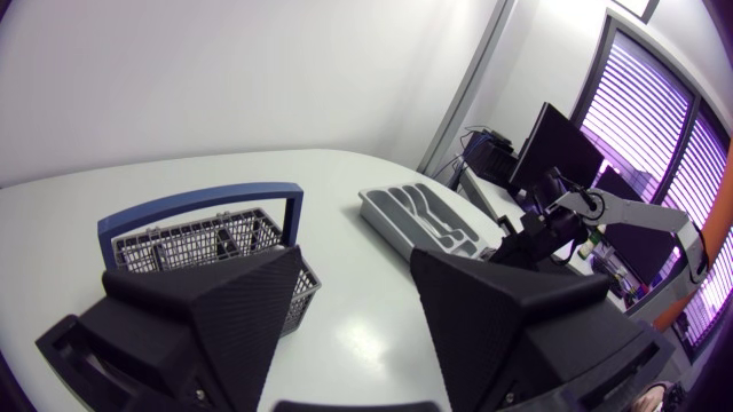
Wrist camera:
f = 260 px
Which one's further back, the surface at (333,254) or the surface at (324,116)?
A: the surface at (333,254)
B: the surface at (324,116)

B

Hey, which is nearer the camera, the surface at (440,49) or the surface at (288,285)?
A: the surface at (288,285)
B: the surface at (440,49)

A

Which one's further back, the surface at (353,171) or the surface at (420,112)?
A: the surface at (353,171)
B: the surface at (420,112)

B

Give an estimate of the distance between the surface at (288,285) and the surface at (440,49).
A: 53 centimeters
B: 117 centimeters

B

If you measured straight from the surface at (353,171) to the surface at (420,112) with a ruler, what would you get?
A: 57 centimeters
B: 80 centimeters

A

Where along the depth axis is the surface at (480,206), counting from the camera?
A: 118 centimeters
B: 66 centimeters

A

